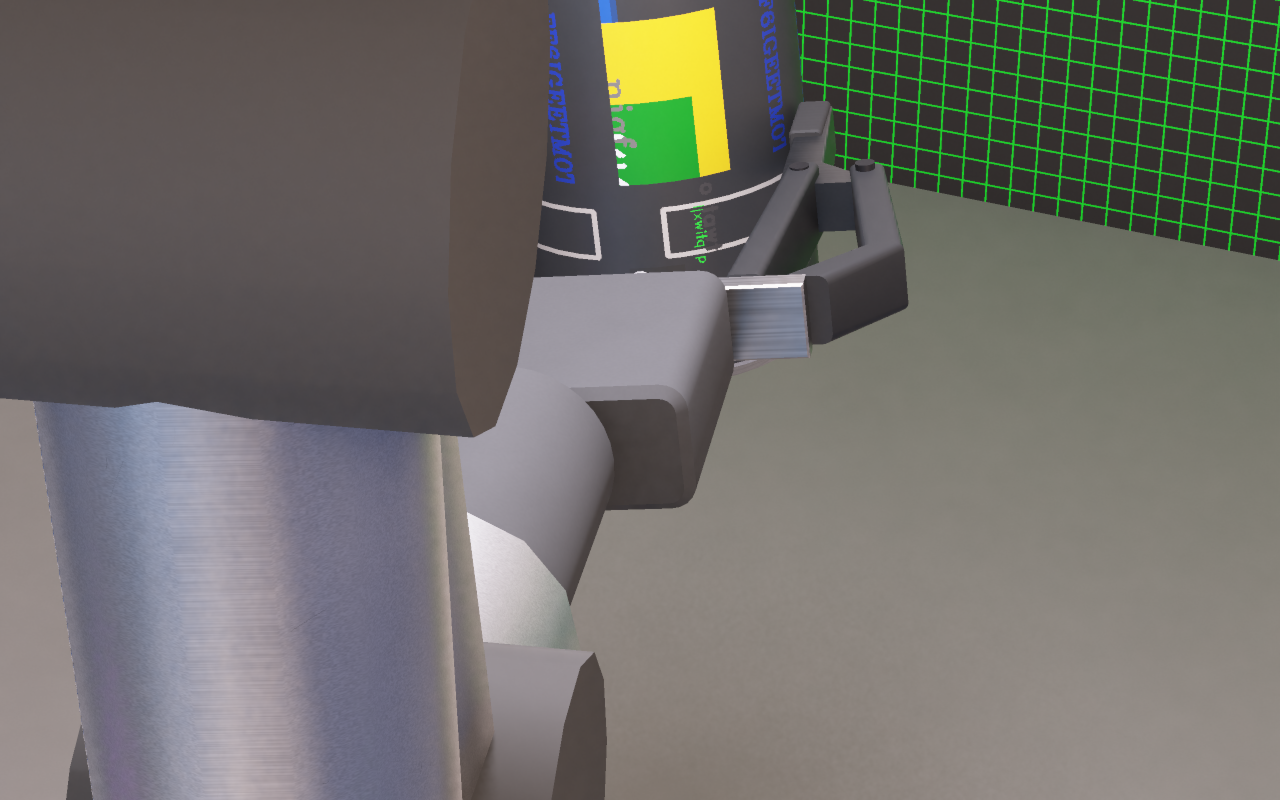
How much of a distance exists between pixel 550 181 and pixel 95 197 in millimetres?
440

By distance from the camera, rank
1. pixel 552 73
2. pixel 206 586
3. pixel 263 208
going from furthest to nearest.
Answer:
pixel 552 73 > pixel 206 586 > pixel 263 208

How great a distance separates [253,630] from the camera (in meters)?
0.448

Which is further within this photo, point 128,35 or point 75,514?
point 75,514

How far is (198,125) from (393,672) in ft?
0.315

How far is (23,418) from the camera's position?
57.75 inches

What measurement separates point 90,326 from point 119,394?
1.6cm

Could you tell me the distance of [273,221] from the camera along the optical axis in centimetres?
40.0

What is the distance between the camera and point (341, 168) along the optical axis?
39.7 centimetres

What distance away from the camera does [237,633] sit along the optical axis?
0.449 m

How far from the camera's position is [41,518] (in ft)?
4.591

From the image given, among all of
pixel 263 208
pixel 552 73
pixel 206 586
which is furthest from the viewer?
pixel 552 73

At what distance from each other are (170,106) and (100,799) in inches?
4.89

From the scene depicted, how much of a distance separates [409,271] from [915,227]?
123.4 cm

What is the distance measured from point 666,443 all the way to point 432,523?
22.4cm

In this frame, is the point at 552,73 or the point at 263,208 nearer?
the point at 263,208

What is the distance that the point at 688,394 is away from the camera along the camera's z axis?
68.7 cm

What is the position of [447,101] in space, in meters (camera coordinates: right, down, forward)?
(-0.022, -0.034, 0.396)

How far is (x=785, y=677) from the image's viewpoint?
1.307m

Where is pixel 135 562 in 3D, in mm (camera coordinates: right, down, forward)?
(-64, 21, 445)

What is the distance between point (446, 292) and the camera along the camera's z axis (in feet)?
1.310

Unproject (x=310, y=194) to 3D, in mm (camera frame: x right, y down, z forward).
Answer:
(-37, -23, 398)
